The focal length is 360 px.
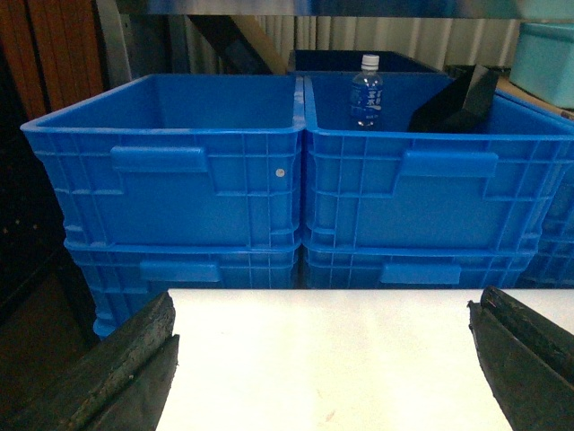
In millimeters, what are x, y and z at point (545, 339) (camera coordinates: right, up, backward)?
(54, -26, -78)

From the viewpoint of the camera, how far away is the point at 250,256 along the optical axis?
472mm

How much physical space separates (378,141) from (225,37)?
0.941 m

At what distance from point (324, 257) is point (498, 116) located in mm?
370

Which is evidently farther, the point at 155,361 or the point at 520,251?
the point at 520,251

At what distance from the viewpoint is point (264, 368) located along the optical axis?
0.375 m

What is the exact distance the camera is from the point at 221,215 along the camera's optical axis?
441mm

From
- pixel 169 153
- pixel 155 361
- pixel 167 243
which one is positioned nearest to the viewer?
pixel 155 361

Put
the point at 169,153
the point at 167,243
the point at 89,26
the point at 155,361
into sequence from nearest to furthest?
the point at 155,361 < the point at 169,153 < the point at 167,243 < the point at 89,26

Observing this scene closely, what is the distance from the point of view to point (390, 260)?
0.477m

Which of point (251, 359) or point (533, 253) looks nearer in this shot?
point (251, 359)

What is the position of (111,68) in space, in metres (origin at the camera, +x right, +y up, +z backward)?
(-0.336, 0.280, -0.657)

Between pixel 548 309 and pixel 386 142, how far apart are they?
0.977 feet

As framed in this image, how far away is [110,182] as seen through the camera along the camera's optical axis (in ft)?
1.366

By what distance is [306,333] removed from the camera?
1.367 ft

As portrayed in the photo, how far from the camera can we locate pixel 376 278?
19.48 inches

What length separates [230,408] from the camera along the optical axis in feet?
1.103

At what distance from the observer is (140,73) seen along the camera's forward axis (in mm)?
728

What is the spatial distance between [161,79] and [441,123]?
54.7 centimetres

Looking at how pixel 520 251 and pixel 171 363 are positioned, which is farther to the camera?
pixel 520 251

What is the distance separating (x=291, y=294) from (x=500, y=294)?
389mm

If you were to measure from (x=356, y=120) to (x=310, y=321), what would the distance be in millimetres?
439

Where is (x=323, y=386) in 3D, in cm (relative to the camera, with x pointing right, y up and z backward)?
(2.7, -16.3, -35.8)
